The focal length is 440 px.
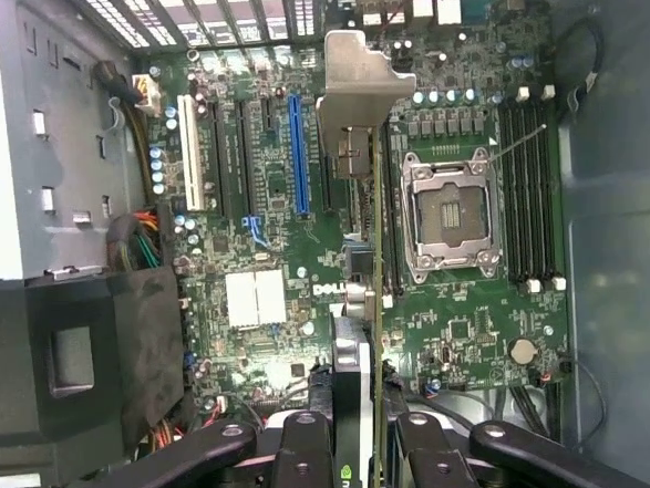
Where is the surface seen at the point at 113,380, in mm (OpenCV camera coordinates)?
(-110, 71, 227)

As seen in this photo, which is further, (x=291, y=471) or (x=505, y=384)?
(x=505, y=384)

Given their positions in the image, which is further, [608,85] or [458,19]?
[458,19]

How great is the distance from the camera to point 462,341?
1.138 ft

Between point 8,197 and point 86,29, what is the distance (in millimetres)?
138

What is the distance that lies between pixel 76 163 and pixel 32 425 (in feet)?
0.465

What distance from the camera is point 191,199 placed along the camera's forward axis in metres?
0.328

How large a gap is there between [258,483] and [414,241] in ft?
0.882

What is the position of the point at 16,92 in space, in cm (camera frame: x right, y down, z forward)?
(-14.6, -7.2, 20.8)

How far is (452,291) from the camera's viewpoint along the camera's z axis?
346 mm

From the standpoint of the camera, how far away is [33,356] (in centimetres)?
19.7

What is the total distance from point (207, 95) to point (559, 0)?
25.8cm

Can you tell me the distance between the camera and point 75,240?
0.244 m

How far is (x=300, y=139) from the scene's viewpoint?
0.339 metres

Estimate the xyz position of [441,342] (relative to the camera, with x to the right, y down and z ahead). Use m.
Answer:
(0.094, 0.079, 0.347)

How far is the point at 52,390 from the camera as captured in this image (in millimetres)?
209

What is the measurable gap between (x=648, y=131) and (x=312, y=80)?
0.742 feet

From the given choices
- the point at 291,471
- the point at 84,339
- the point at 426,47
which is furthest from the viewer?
the point at 426,47

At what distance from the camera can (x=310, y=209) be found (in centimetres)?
34.3

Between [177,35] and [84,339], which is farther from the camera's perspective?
[177,35]

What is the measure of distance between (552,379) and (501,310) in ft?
0.231

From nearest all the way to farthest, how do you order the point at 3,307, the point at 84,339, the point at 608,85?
the point at 3,307 < the point at 84,339 < the point at 608,85

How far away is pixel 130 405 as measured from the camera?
0.241 meters
